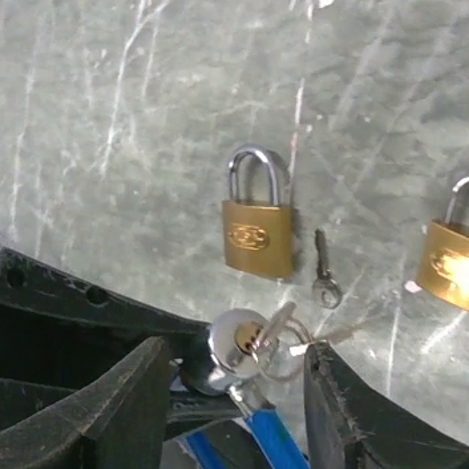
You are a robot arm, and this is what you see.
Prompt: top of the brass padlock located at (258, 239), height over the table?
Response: About 1.6 cm.

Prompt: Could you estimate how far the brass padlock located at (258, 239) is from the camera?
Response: About 32.2 cm.

